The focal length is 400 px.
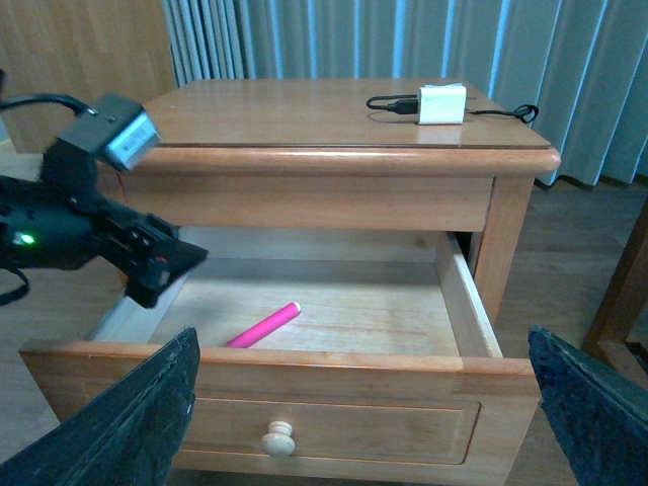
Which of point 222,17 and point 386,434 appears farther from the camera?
point 222,17

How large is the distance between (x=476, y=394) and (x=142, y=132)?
286 mm

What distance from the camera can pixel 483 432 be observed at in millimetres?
289

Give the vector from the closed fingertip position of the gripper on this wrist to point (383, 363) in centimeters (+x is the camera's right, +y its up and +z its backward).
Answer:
(3.1, -5.4, -16.5)

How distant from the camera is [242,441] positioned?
0.32 metres

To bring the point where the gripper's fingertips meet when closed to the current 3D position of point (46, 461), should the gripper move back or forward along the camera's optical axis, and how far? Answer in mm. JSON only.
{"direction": "back", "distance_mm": 41}

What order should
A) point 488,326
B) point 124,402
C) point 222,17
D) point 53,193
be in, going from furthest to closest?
point 222,17 → point 488,326 → point 53,193 → point 124,402

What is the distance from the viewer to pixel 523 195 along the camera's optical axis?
1.262 ft

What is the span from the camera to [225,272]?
538mm

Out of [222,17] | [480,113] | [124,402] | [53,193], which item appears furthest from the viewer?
[222,17]

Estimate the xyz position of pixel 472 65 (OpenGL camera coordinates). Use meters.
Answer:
(0.510, 0.632, -1.384)

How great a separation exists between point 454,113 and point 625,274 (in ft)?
1.62

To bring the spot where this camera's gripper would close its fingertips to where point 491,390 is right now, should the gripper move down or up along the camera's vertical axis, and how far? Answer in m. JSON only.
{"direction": "down", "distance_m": 0.072}

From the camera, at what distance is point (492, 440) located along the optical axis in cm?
29.4

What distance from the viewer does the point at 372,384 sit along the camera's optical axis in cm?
27.2

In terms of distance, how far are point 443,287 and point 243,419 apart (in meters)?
0.28

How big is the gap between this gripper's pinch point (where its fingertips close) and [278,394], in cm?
20.6

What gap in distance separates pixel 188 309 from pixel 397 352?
24.6 centimetres

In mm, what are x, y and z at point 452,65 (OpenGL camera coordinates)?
(445, 638, -1398)

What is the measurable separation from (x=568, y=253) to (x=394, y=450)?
1.03 m

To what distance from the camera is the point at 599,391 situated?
0.08 meters

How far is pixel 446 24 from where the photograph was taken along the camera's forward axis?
4.362 ft

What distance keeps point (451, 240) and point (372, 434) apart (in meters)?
0.25

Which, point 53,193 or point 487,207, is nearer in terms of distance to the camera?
point 53,193

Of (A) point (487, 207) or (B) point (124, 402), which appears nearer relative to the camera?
(B) point (124, 402)

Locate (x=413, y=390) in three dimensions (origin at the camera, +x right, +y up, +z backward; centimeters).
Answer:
(6.0, -9.6, -27.2)

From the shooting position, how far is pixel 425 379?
26.5cm
